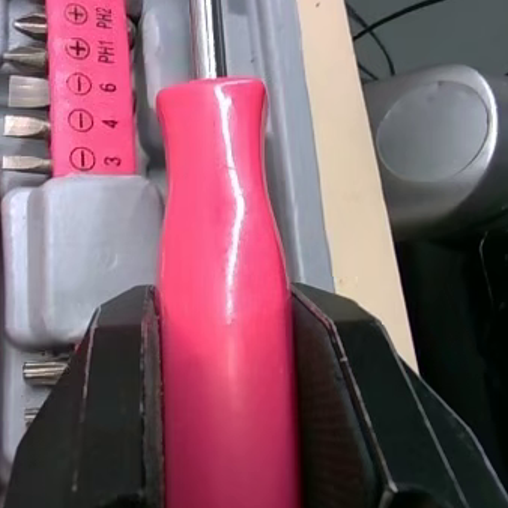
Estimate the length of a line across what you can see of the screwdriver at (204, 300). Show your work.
Actual size ~ 2.0 cm
Edges: (157, 302), (290, 299)
Size in the image = sqrt((290 - 157)**2 + (302 - 299)**2) = 133 px
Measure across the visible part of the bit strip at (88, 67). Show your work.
Actual size ~ 1.6 cm
Edges: (48, 69), (129, 66)
Size in the image = sqrt((129 - 48)**2 + (69 - 66)**2) = 81 px
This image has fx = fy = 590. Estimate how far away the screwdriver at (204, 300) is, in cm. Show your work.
Distance = focal length * actual size / size in the image = 590 * 2.0 / 133 = 8.9 cm
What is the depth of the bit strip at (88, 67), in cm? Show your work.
Distance = focal length * actual size / size in the image = 590 * 1.6 / 81 = 11.7 cm
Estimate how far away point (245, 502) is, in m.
0.08
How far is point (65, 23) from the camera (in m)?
0.11
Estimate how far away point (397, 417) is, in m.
0.06
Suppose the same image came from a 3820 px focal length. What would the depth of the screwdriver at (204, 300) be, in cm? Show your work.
Distance = focal length * actual size / size in the image = 3820 * 2.0 / 133 = 57.4 cm
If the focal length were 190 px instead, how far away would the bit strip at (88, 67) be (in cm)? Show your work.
Distance = focal length * actual size / size in the image = 190 * 1.6 / 81 = 3.8 cm
